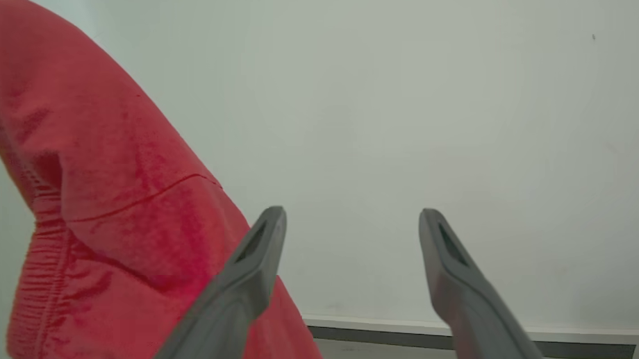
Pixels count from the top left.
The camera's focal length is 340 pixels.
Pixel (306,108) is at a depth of 0.692 m.
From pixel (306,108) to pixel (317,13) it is 0.172 m.
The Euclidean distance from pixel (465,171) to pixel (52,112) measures 0.576 m.
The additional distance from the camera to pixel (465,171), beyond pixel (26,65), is 0.428 m.
